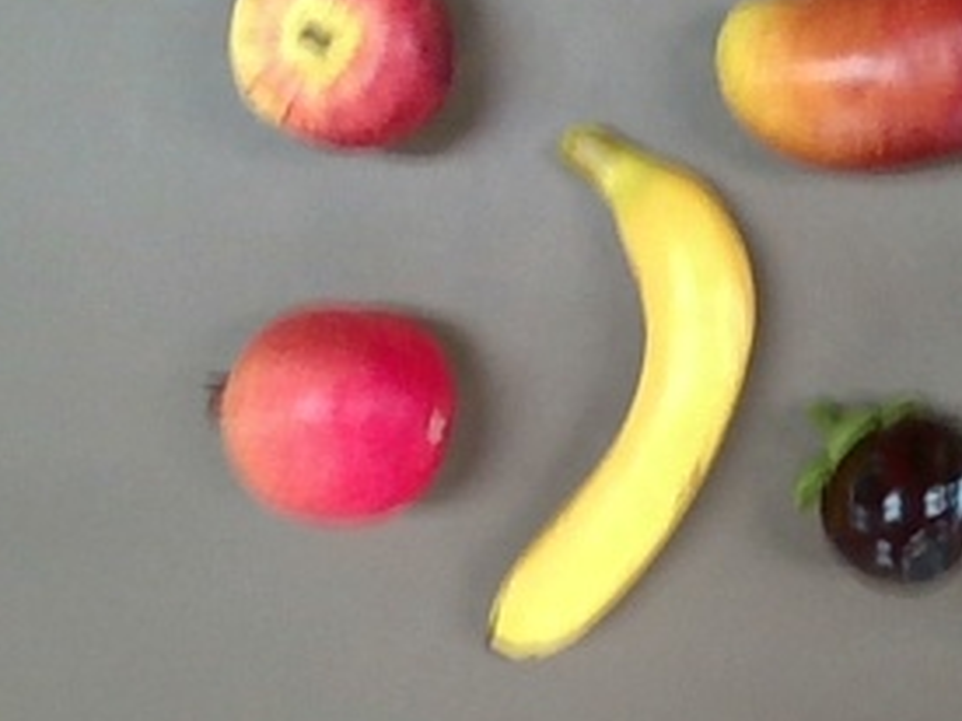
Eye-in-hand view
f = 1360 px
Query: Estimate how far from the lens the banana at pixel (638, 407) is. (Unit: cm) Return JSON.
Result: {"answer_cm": 46.7}
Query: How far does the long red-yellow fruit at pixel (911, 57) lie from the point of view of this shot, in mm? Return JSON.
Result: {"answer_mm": 410}
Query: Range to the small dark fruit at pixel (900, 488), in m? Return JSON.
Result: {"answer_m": 0.442}
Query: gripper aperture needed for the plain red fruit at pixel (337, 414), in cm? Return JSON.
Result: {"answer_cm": 8.0}
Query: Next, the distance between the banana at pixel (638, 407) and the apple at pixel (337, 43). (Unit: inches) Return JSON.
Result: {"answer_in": 6.1}
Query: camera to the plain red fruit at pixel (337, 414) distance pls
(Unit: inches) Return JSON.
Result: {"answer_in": 17.7}
